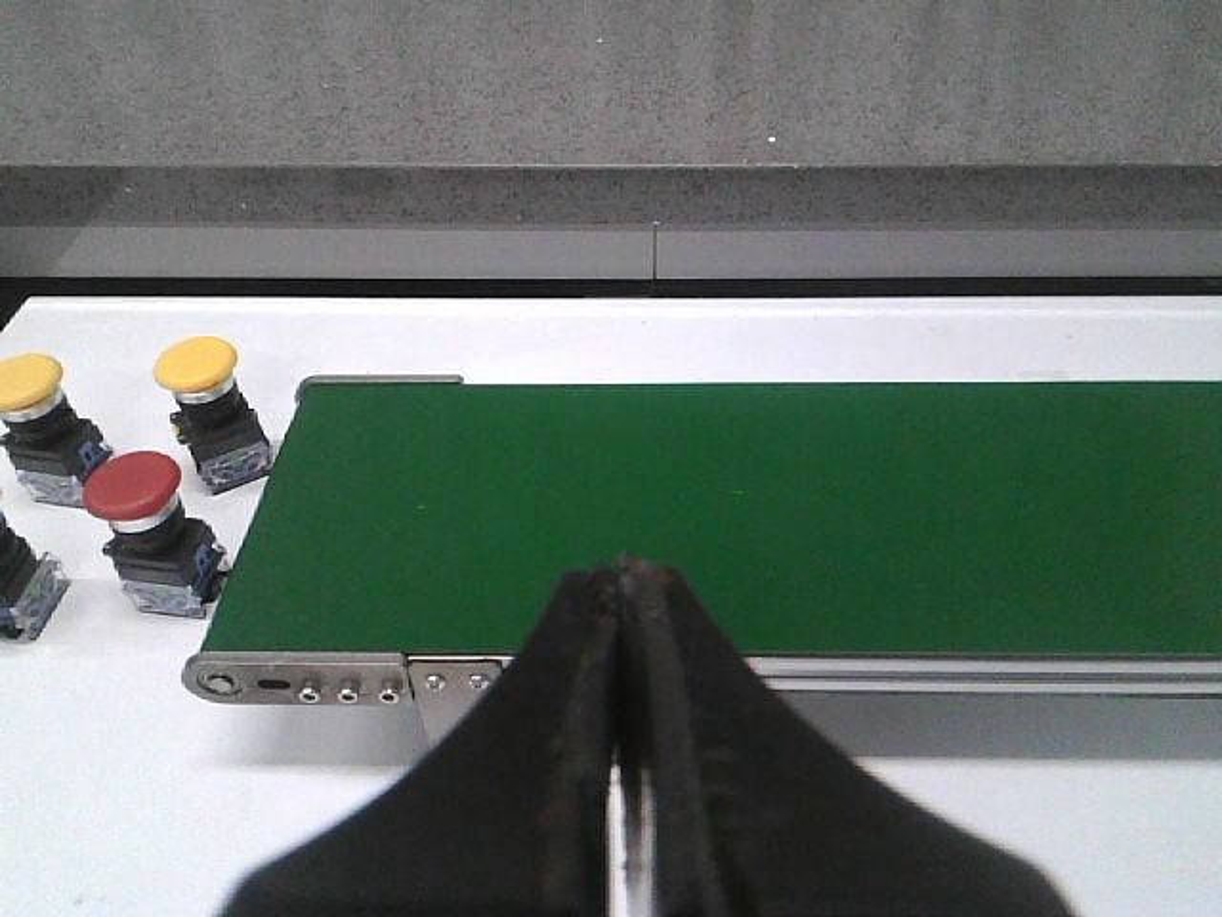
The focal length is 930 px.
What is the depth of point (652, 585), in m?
0.104
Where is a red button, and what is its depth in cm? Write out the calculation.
Pixel: (134, 486)
Edge pixels: (84, 486), (178, 486)
Size in pixels = 178 - 84 = 94 px
Real size: about 3.7 cm
Distance from the camera = focal length * real size / size in pixels = 930 * 3.7 / 94 = 36.6 cm
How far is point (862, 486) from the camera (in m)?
0.395
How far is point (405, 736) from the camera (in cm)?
38.8
